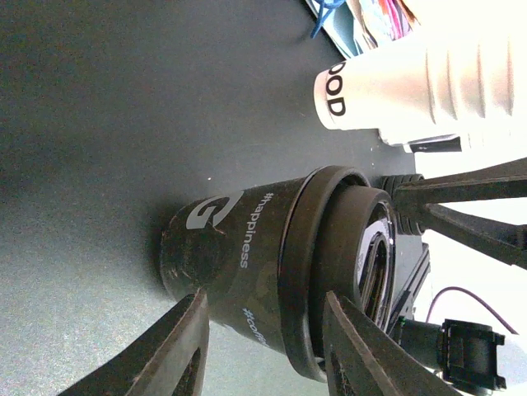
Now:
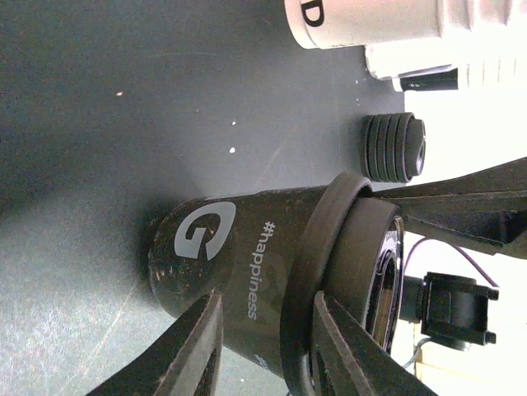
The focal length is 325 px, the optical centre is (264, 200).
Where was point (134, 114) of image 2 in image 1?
[218, 190]
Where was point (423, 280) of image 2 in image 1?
[442, 327]
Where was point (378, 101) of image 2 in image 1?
[391, 162]
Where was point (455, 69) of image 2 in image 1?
[458, 137]
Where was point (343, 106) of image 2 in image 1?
[361, 170]
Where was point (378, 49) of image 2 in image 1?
[388, 122]
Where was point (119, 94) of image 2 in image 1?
[210, 177]
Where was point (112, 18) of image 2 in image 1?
[208, 128]
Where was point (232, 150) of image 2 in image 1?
hidden
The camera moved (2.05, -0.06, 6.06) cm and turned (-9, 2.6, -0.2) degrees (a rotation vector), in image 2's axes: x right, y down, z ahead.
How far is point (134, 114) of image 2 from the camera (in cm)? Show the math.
In image 1: (218, 190)
Lens distortion: small
With the camera's turn undone = (218, 190) rotated by (9, -2.6, 0.2) degrees = (202, 138)
Parallax in x = 202 − 134 = 68 px
Pixels from centre = 202 − 264 = -62 px
Depth = (focal length × move right − pixels from centre × move ahead) ÷ parallax = (325 × 2.05 − (-62) × 6.06) ÷ 68 = (666.25 − (-375.72)) ÷ 68 = 1041.97 ÷ 68 = 15.3 cm
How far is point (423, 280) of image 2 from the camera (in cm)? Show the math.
In image 1: (442, 327)
Lens distortion: small
With the camera's turn undone = (442, 327) rotated by (9, -2.6, 0.2) degrees = (415, 270)
Parallax in y = 270 − 280 = -10 px
Pixels from centre = 270 − 200 = 70 px
Depth = (focal length × move down − pixels from centre × move ahead) ÷ parallax = (325 × (-0.06) − 70 × 6.06) ÷ (-10) = (-19.5 − 424.2) ÷ (-10) = -443.7 ÷ (-10) = 44.4 cm
